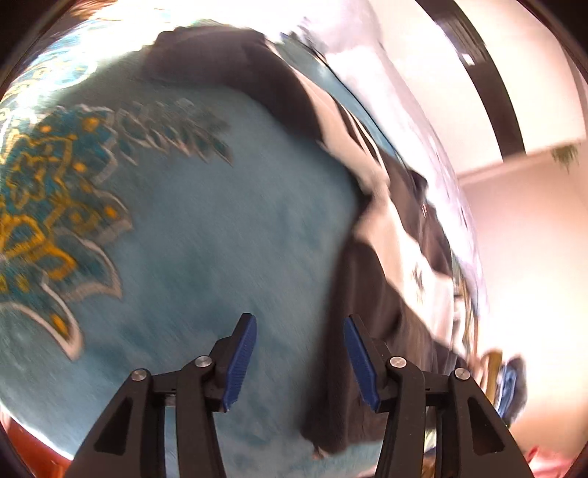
distance from camera to the surface at x=282, y=295 (mm):
171
the surface at x=119, y=301 depth from viewpoint (mm):
96
farther from viewpoint the surface at x=427, y=250 vs the surface at x=104, y=246:
surface at x=427, y=250
